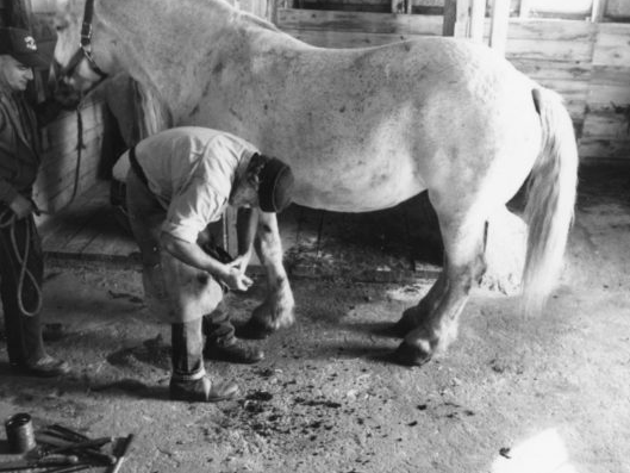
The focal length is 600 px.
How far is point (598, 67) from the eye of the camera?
7.91 meters

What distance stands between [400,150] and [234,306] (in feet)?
5.66

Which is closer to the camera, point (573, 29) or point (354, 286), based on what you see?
point (354, 286)

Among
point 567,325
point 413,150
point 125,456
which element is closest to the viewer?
point 125,456

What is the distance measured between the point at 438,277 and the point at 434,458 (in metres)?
1.68

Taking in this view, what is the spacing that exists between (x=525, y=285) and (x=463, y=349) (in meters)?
0.58

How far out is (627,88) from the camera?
7.97 m

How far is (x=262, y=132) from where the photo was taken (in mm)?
3657

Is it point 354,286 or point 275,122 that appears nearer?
point 275,122

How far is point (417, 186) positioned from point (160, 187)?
157cm

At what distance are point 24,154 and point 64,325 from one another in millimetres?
1342

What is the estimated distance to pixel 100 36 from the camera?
12.6 ft

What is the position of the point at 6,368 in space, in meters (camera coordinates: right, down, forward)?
(-1.81, 0.78, 3.55)

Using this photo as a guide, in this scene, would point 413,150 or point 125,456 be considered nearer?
point 125,456

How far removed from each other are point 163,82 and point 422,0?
5.38 metres

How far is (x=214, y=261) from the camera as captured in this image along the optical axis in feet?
8.85

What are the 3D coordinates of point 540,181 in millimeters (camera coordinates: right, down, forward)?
(1427, -347, 3752)

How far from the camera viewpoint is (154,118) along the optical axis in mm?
4888

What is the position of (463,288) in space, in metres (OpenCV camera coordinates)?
(0.94, 0.33, 3.76)

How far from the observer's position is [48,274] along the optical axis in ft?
15.4

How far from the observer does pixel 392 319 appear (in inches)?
168

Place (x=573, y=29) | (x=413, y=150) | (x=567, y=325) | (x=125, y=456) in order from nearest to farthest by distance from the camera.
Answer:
(x=125, y=456), (x=413, y=150), (x=567, y=325), (x=573, y=29)

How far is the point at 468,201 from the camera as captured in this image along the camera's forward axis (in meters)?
3.50
